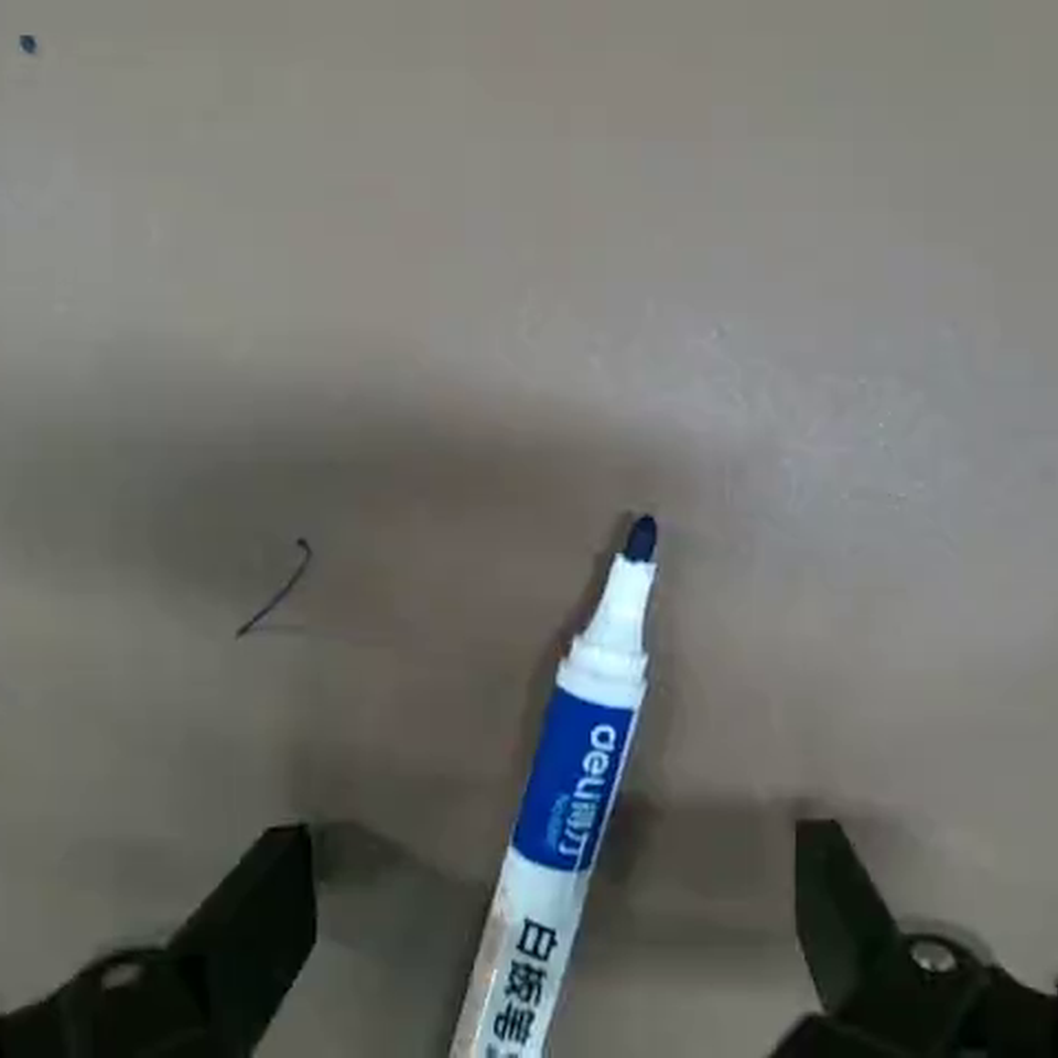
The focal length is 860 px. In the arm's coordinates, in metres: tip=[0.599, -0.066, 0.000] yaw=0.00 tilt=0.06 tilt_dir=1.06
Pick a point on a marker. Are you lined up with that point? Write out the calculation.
Marker: pixel (574, 794)
Spot straight below the gripper: (562, 831)
Gap right in the image ≈ 0.003 m
Gap up in the image ≈ 0.014 m
Image right, in the arm's axes = (cos(yaw), sin(yaw)) = (cos(0.00), sin(0.00)) = (1.000, 0.000)
Image up, in the arm's axes = (-sin(yaw), cos(yaw)) = (0.000, 1.000)
Move = gap right * image right + gap up * image up = 0.003 * (1.000, 0.000) + 0.014 * (0.000, 1.000) = (0.003, 0.014) m
Goal = tip + move = (0.599, -0.066) + (0.003, 0.014) = (0.602, -0.052) m
Distance to move = sqrt(0.003^2 + 0.014^2) = 0.014 m
Lined up (within 0.02 m)? 0.014 < 0.02, so yes
